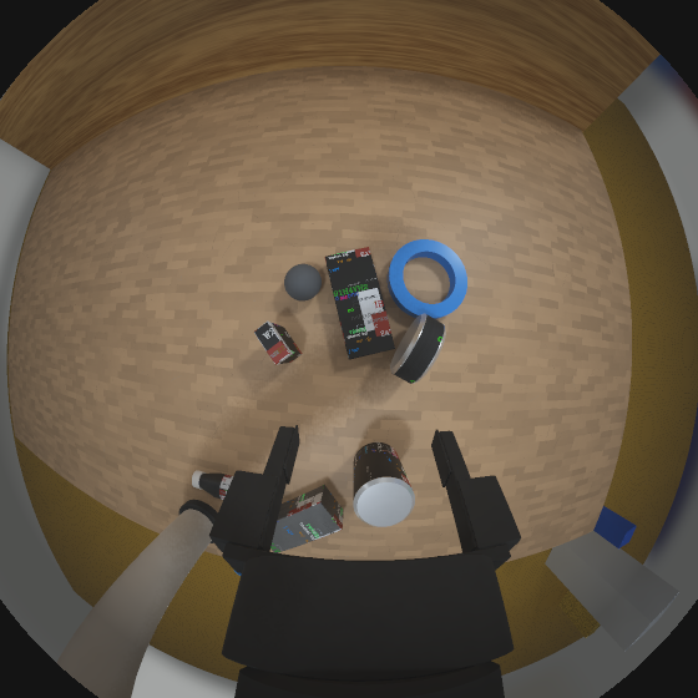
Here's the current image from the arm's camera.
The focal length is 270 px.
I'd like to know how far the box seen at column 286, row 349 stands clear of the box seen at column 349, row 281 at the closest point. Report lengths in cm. 6.2
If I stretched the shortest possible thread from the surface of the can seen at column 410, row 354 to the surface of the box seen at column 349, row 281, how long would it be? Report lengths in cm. 0.6
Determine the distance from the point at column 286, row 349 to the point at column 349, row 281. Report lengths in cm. 12.2
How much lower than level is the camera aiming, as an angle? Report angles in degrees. 89
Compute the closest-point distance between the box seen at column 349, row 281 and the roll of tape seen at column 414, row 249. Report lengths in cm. 1.6
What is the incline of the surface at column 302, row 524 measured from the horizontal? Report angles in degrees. 0
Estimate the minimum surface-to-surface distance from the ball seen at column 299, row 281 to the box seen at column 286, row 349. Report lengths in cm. 4.0
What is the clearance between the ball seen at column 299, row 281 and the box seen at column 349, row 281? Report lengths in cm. 1.1
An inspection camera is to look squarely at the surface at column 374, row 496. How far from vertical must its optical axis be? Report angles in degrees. 0
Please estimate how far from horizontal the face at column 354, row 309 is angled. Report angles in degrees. 0
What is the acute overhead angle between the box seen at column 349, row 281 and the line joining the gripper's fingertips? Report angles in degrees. 75
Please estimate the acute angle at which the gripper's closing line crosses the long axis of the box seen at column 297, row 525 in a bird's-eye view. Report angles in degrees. 33
